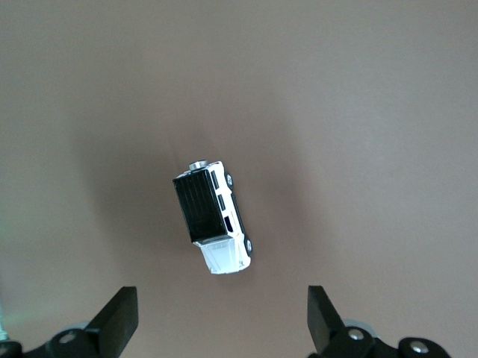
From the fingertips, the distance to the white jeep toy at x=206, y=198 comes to 6 in.
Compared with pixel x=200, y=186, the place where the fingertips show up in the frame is lower.
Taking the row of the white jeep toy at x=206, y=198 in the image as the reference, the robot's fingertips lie below it.
